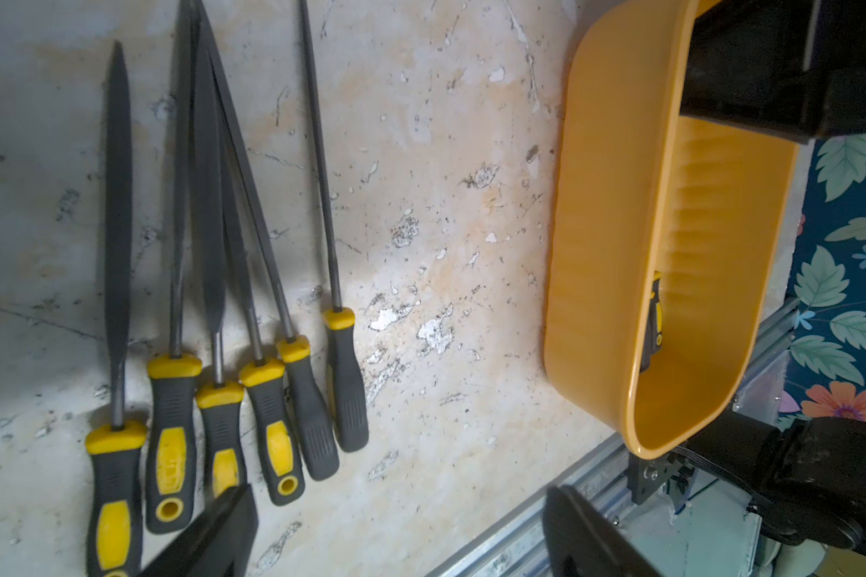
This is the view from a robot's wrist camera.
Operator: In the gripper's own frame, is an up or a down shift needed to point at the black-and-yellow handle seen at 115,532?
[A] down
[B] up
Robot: [A]
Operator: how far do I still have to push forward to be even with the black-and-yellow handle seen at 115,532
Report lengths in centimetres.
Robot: 1.7 cm
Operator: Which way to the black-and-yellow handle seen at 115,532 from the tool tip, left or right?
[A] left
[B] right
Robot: [A]
